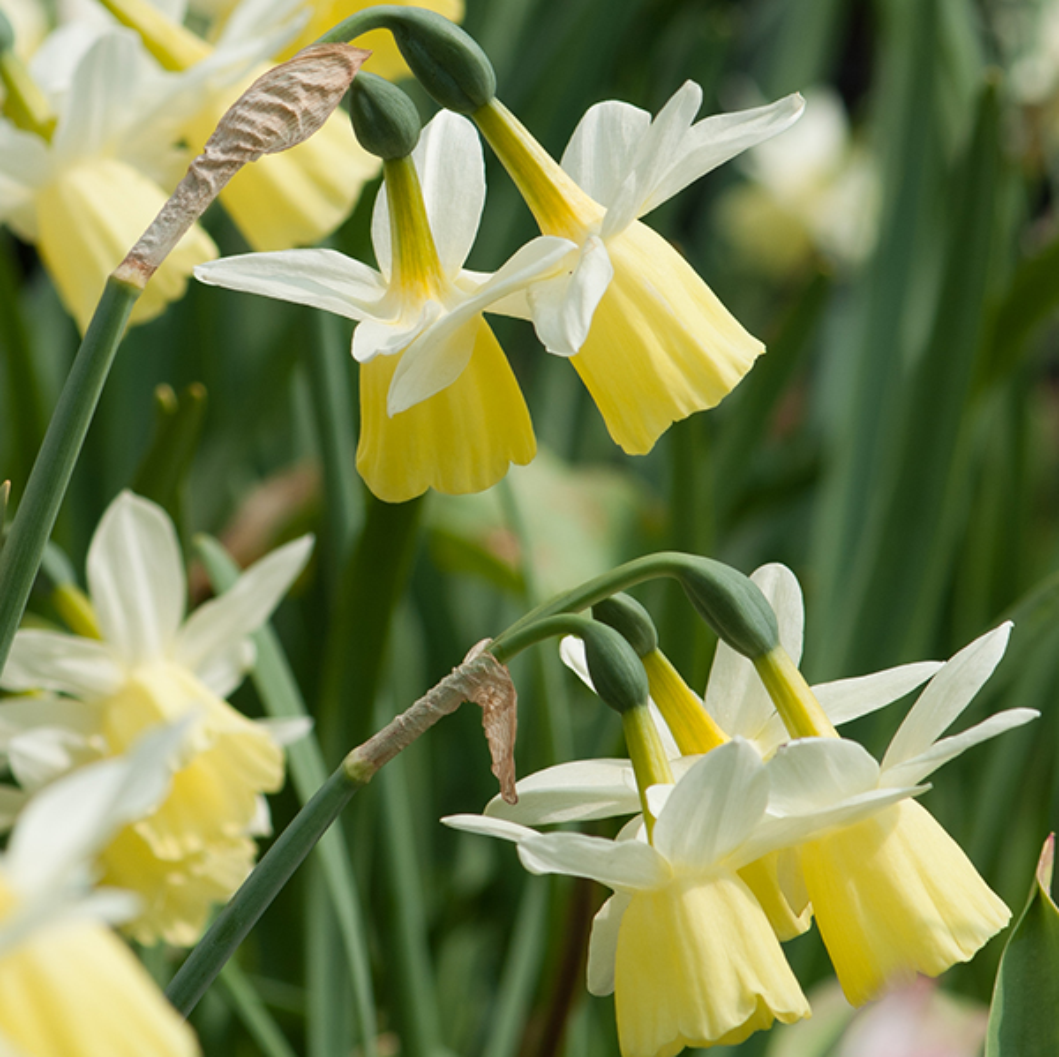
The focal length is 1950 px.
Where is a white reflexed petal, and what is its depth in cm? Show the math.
Location: (302, 279)
Edges: (198, 265), (385, 292)
Apparent size = √((385 − 198)² + (292 − 265)²) = 189 px
True size ≈ 1.8 cm
Depth = focal length × true size ÷ apparent size = 1950 × 1.8 ÷ 189 = 18.6 cm
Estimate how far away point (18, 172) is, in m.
0.250
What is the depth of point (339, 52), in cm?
18.6
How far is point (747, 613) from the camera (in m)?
0.184
